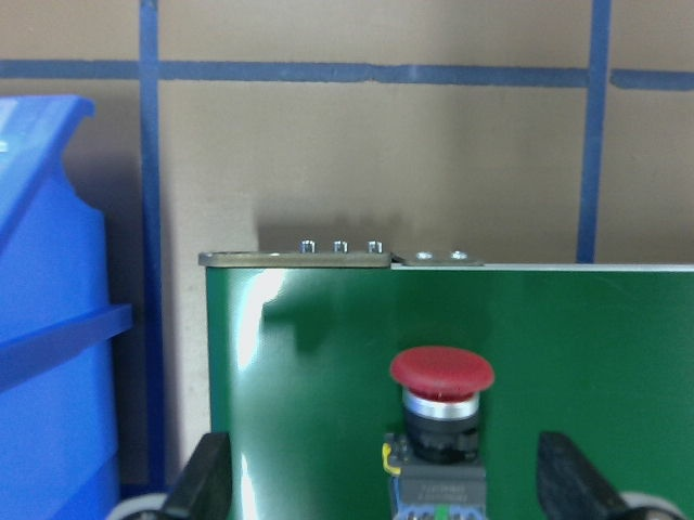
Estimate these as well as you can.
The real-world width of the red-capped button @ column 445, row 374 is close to 0.9 in.
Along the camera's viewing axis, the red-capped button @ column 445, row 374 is 8.2 in out.
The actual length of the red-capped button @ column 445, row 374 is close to 1.7 in.
